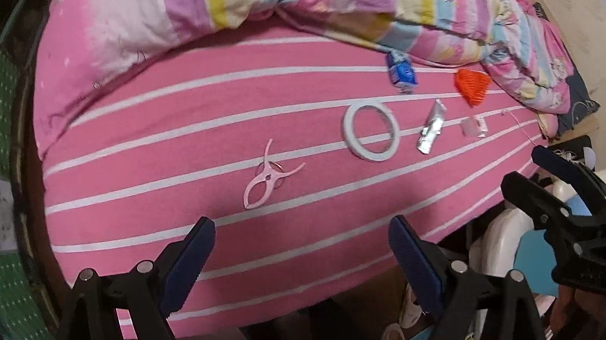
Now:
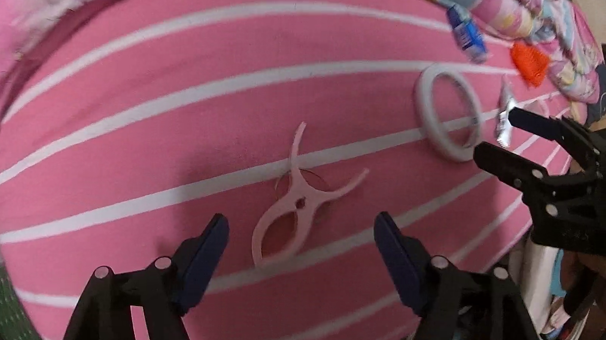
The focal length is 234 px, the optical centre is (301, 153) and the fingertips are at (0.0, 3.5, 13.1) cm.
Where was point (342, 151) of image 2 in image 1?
[292, 153]
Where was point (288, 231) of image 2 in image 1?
[261, 191]
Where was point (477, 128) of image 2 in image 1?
[394, 141]
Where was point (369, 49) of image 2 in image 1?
[315, 95]
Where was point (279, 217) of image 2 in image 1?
[256, 184]
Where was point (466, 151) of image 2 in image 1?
[380, 155]
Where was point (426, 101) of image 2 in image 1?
[348, 125]
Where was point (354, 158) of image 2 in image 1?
[299, 157]
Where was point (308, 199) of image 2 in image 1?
[272, 175]
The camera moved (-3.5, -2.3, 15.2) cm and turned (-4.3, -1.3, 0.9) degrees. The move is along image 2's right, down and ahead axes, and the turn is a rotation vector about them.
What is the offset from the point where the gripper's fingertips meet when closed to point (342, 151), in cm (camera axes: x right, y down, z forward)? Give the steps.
Same point in image 1: (292, 153)
Lens distortion: small
Corrected for the turn = (292, 153) rotated by (4.3, 1.3, -0.9) degrees = (297, 136)
Shift in x = 297 − 342 = -45 px
Pixels from centre = 297 − 301 = -4 px
Depth = (focal length × move right − pixels from centre × move ahead) / shift = (234 × (-3.5) − (-4) × 15.2) / (-45) = (-819 − (-60.8)) / (-45) = -758.2 / (-45) = 16.8 cm
Right of the camera = (x − centre x) × depth / focal length = (342 − 301) × 16.8 / 234 = 2.9 cm
Down from the camera = (y − centre y) × depth / focal length = (151 − 153) × 16.8 / 234 = -0.1 cm
Offset = (right, down, depth) − fingertips = (2.9, -0.1, 16.8) − (0.0, 3.5, 13.1) = (2.9, -3.6, 3.7) cm
Would closing now pinch that exact spot? no
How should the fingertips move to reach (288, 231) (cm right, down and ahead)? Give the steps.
Same point in image 1: (261, 191)
Lens distortion: small
Corrected for the turn = (261, 191) rotated by (4.3, 1.3, -0.9) degrees = (267, 174)
Shift in y = 174 − 231 = -57 px
Pixels from centre = 174 − 153 = 21 px
Depth = (focal length × move down − pixels from centre × move ahead) / shift = (234 × (-2.3) − 21 × 15.2) / (-57) = (-538.2 − 319.2) / (-57) = -857.4 / (-57) = 15.0 cm
Right of the camera ≈ -0.8 cm
Down from the camera ≈ 5.2 cm
Offset = (right, down, depth) − fingertips = (-0.8, 5.2, 15.0) − (0.0, 3.5, 13.1) = (-0.8, 1.7, 1.9) cm
Would closing now pinch that exact spot? no
